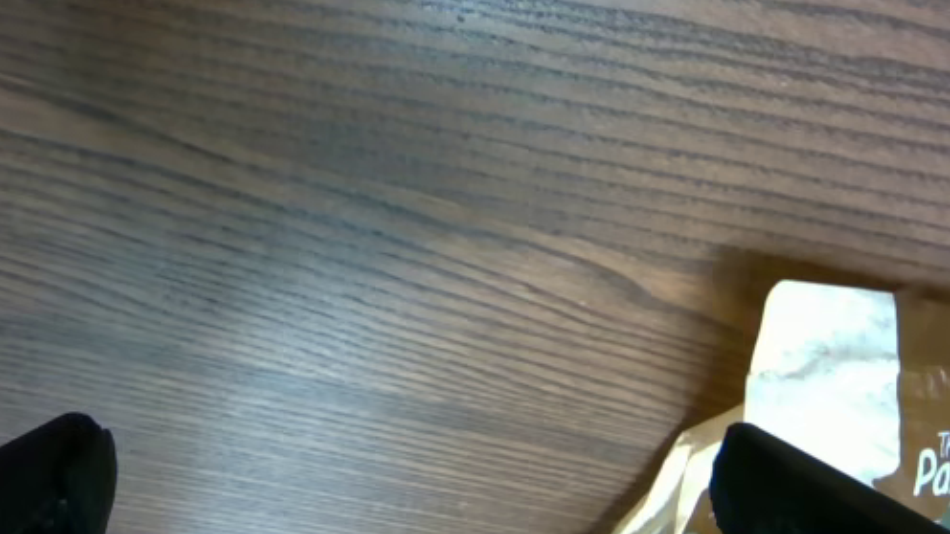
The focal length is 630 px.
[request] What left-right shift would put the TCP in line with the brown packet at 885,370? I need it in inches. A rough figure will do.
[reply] 6 to the right
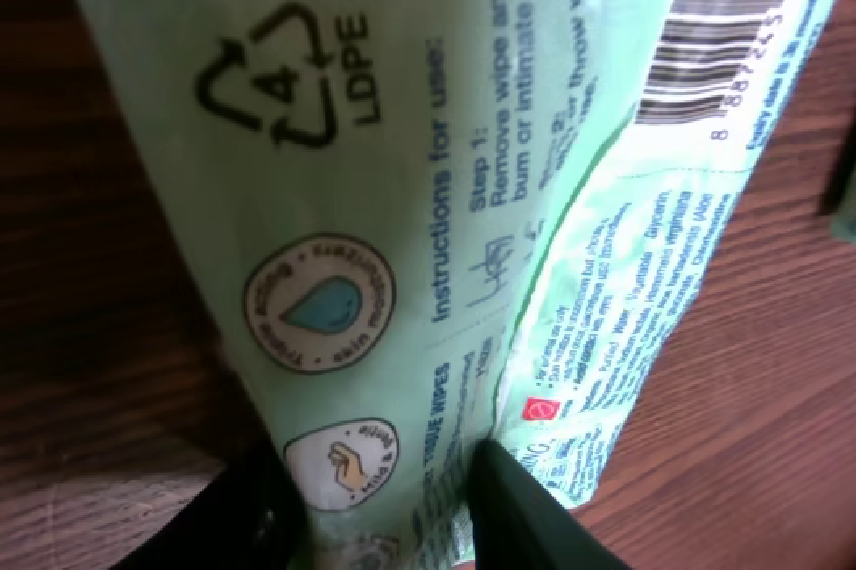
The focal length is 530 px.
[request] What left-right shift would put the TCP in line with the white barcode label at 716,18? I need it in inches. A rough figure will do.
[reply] 2 to the right
